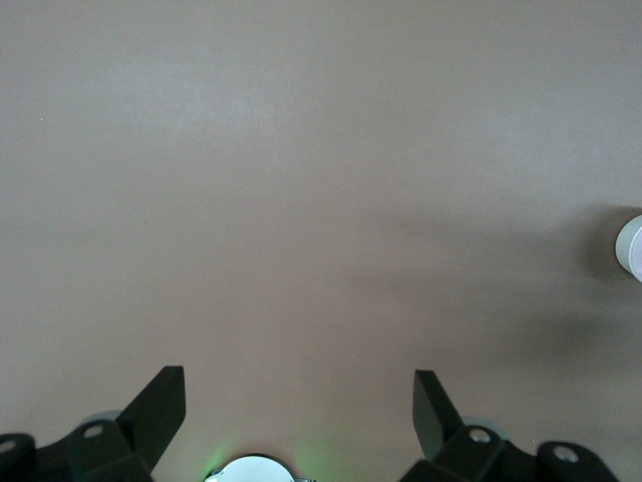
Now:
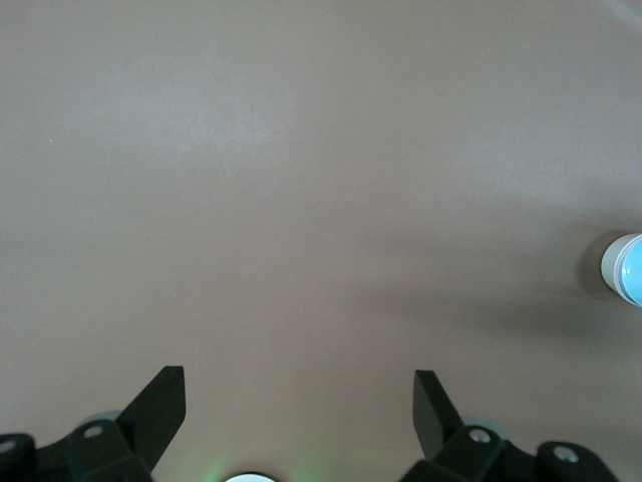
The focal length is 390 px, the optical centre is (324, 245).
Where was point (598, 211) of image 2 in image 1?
[615, 189]
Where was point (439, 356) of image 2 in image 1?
[446, 340]
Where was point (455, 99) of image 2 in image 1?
[466, 71]
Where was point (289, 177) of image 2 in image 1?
[290, 155]
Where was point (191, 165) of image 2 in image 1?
[187, 143]
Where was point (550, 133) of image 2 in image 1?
[566, 105]
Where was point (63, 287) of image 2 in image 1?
[61, 271]
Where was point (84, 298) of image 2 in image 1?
[83, 282]
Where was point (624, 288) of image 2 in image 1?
[640, 269]
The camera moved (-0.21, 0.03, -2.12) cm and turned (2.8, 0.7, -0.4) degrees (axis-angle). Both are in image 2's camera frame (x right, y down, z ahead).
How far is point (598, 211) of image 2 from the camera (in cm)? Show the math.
Same point in image 1: (615, 189)
Lens distortion: small
Without the rotation = (615, 189) rotated by (-2.8, -0.7, 0.4) degrees = (606, 211)
Parallax in x = 606 − 598 = 8 px, too small to triangulate
Depth by eye ≈ 61.4 cm
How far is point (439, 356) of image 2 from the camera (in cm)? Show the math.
Same point in image 1: (446, 340)
Lens distortion: small
Without the rotation = (446, 340) rotated by (-2.8, -0.7, 0.4) degrees = (442, 361)
Parallax in y = 361 − 356 = 5 px, too small to triangulate
Depth by eye ≈ 65.3 cm
